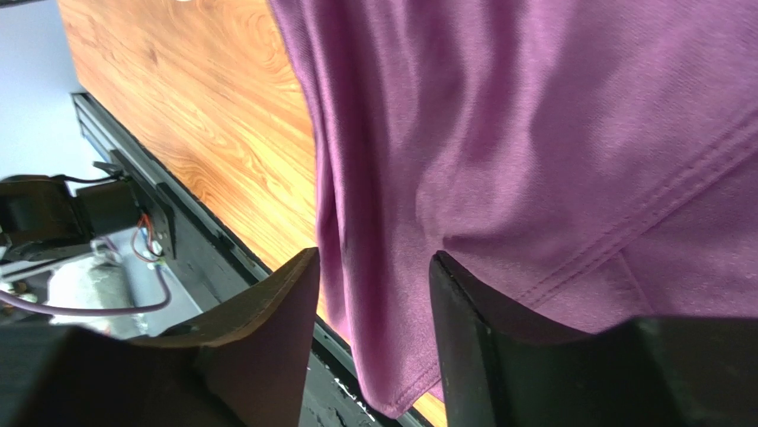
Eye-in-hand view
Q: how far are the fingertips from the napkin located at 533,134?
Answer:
Approximately 7.2 cm.
